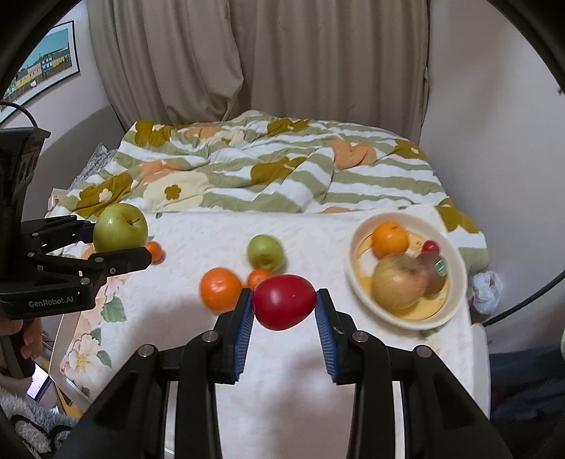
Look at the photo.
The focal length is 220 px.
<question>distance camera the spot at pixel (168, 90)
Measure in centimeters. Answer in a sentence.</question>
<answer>From the lens, the spot at pixel (168, 90) is about 96.8 cm away.</answer>
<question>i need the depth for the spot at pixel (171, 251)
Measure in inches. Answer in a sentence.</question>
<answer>Along the camera's viewing axis, the spot at pixel (171, 251) is 13.3 in out.</answer>
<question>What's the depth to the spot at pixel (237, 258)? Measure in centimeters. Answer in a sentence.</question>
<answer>In this image, the depth of the spot at pixel (237, 258) is roughly 32.4 cm.</answer>
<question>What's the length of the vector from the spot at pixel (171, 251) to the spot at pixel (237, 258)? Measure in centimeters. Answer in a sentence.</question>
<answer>The spot at pixel (237, 258) lies at a distance from the spot at pixel (171, 251) of about 12.5 cm.</answer>
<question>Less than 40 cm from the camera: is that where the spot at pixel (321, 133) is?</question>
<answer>nope</answer>
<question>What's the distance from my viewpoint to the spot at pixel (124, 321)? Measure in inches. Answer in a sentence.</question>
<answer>From the lens, the spot at pixel (124, 321) is about 10.0 in away.</answer>
